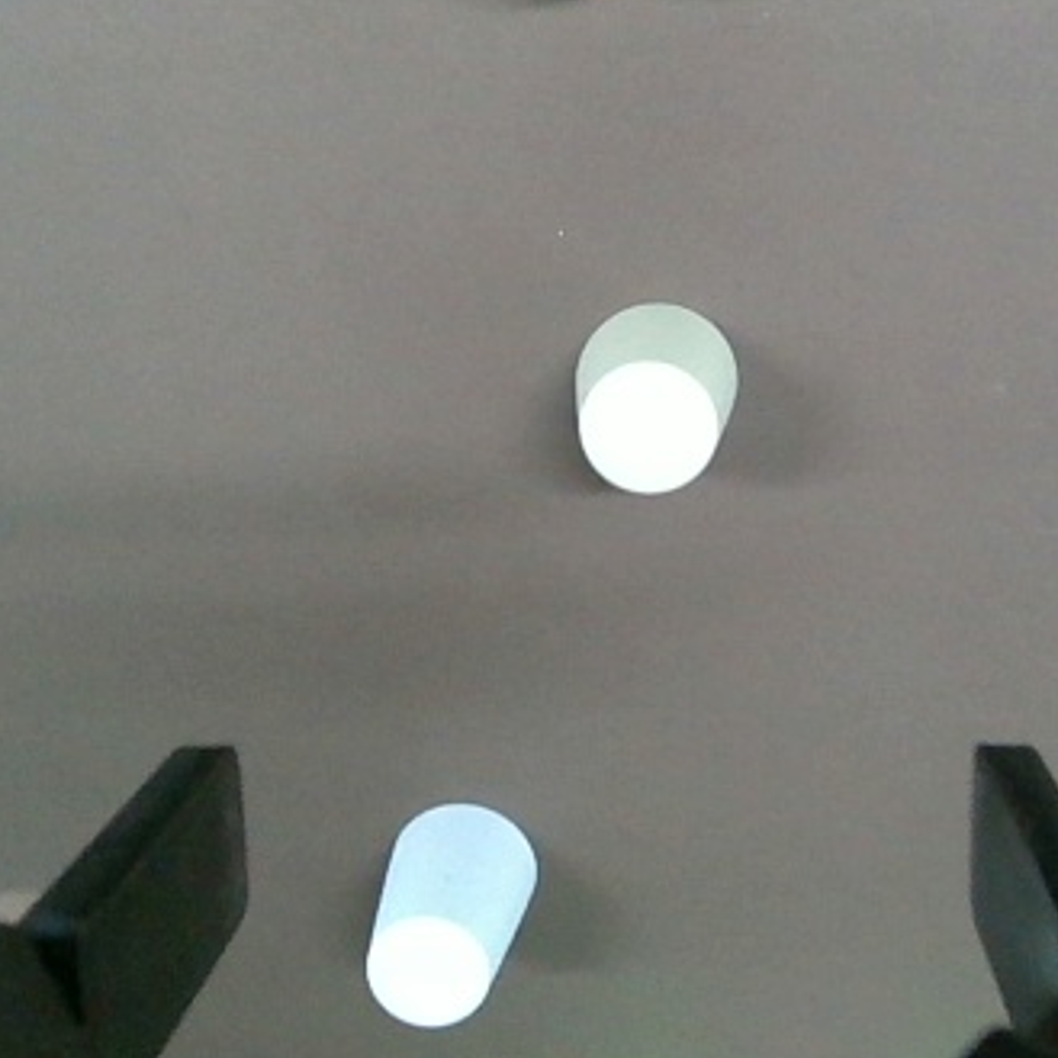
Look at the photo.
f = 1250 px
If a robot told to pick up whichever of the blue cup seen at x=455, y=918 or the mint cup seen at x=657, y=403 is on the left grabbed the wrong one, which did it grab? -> the mint cup
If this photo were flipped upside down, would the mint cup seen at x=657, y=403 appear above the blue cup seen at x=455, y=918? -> no
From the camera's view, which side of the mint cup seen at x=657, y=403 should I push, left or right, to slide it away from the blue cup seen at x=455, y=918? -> left
